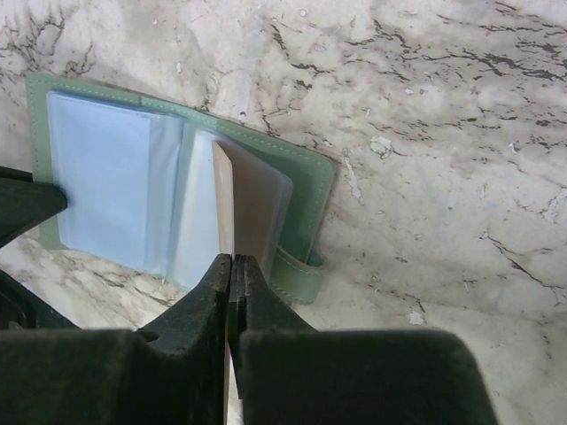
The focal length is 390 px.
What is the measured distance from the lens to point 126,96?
0.189 meters

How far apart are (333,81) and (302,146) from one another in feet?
0.093

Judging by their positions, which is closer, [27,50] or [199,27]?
[199,27]

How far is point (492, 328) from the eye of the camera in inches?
5.94

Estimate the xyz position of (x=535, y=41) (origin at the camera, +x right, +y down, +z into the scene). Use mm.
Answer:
(74, -51, 119)

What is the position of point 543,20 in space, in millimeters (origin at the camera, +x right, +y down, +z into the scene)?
(75, -55, 116)

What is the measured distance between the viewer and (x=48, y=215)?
203mm

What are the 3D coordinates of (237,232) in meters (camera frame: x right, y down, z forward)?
(-0.019, 0.008, 0.161)

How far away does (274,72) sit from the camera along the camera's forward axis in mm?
156

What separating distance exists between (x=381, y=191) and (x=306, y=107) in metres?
0.044

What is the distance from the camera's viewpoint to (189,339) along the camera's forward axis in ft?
0.226

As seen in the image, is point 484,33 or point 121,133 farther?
point 121,133

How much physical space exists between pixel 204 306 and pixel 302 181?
88 mm

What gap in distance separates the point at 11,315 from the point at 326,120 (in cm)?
34.3

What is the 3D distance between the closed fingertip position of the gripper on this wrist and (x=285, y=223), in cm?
3.4

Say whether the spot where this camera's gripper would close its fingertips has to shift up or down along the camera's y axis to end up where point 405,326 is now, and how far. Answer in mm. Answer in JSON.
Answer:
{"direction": "down", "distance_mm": 29}

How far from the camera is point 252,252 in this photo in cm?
16.4

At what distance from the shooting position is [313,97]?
0.501 ft

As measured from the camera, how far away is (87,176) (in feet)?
0.650

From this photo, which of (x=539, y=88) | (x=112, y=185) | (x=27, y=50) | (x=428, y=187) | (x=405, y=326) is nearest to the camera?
(x=539, y=88)

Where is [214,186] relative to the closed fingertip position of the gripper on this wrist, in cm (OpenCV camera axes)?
(-1.4, -3.2, 3.3)

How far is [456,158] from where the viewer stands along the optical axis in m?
0.138

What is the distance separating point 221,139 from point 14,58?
162mm

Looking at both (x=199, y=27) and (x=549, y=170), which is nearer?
(x=549, y=170)

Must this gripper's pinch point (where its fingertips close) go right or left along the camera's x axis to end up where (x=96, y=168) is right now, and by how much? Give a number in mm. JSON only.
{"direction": "left", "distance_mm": 80}

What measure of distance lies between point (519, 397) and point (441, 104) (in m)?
0.117

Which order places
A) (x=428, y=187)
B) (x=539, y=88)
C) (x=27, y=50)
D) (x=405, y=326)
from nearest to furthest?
(x=539, y=88) → (x=428, y=187) → (x=405, y=326) → (x=27, y=50)
